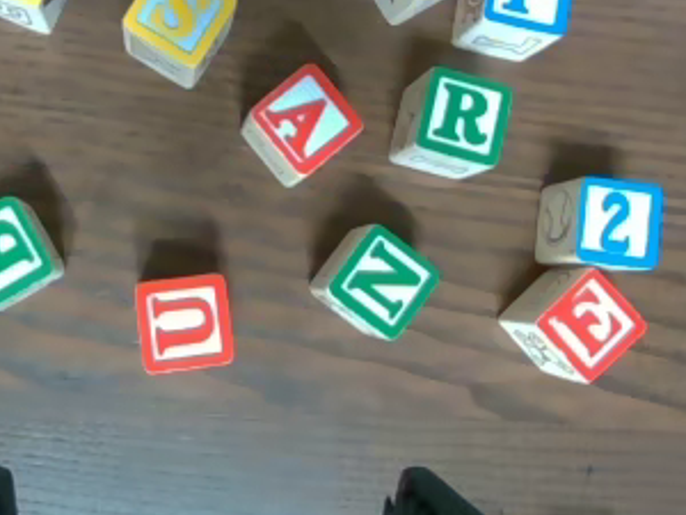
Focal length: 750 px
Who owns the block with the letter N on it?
Can't tell from the photo.

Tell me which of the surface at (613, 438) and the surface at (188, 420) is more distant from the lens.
The surface at (613, 438)

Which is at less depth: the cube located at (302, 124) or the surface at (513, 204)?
The cube located at (302, 124)

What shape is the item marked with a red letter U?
A cube.

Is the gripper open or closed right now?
It looks open.

